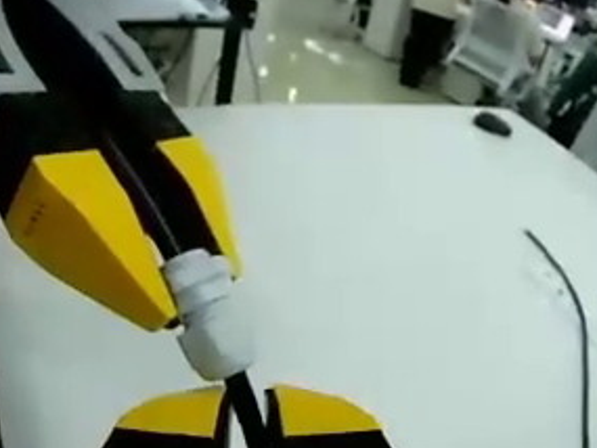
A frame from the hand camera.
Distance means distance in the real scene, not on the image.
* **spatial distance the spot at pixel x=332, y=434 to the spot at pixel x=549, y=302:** 20.2 inches
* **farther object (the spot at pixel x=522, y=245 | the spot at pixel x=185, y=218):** The spot at pixel x=522, y=245
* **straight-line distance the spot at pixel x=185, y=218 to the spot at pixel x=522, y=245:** 22.6 inches
